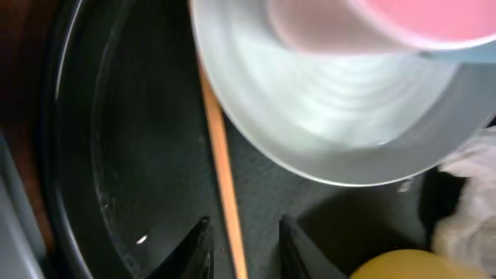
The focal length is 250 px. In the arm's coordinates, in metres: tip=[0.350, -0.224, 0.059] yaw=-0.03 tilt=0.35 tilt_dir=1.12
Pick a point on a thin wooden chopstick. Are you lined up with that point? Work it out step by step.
Thin wooden chopstick: pixel (222, 155)
Going straight down, the gripper lands at: (232, 181)
Gap right in the image: about -0.006 m
Gap up in the image: about 0.017 m
Image right, in the arm's axes = (cos(yaw), sin(yaw)) = (cos(-0.03), sin(-0.03)) = (1.000, -0.030)
Image up, in the arm's axes = (-sin(yaw), cos(yaw)) = (0.030, 1.000)
Move = gap right * image right + gap up * image up = -0.006 * (1.000, -0.030) + 0.017 * (0.030, 1.000) = (-0.005, 0.017) m
Target = tip + move = (0.350, -0.224) + (-0.005, 0.017) = (0.345, -0.207) m
Distance to move = sqrt((-0.005)^2 + 0.017^2) = 0.018 m
Lined up (within 0.02 m)? 0.018 < 0.02, so yes
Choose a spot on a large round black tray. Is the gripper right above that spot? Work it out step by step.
Large round black tray: pixel (117, 155)
Going straight down, the gripper lands at: (232, 181)
Gap right in the image: about -0.066 m
Gap up in the image: about 0.018 m
Image right, in the arm's axes = (cos(yaw), sin(yaw)) = (cos(-0.03), sin(-0.03)) = (1.000, -0.030)
Image up, in the arm's axes = (-sin(yaw), cos(yaw)) = (0.030, 1.000)
Move = gap right * image right + gap up * image up = -0.066 * (1.000, -0.030) + 0.018 * (0.030, 1.000) = (-0.065, 0.020) m
Target = tip + move = (0.350, -0.224) + (-0.065, 0.020) = (0.285, -0.204) m
Distance to move = sqrt((-0.065)^2 + 0.020^2) = 0.068 m
Lined up (within 0.02 m)? 0.068 >= 0.02, so no
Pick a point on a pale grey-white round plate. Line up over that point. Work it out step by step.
Pale grey-white round plate: pixel (341, 132)
Going straight down, the gripper lands at: (232, 181)
Gap right in the image: about 0.069 m
Gap up in the image: about 0.030 m
Image right, in the arm's axes = (cos(yaw), sin(yaw)) = (cos(-0.03), sin(-0.03)) = (1.000, -0.030)
Image up, in the arm's axes = (-sin(yaw), cos(yaw)) = (0.030, 1.000)
Move = gap right * image right + gap up * image up = 0.069 * (1.000, -0.030) + 0.030 * (0.030, 1.000) = (0.070, 0.028) m
Target = tip + move = (0.350, -0.224) + (0.070, 0.028) = (0.420, -0.196) m
Distance to move = sqrt(0.070^2 + 0.028^2) = 0.075 m
Lined up before the move (within 0.02 m)? 0.075 >= 0.02, so no
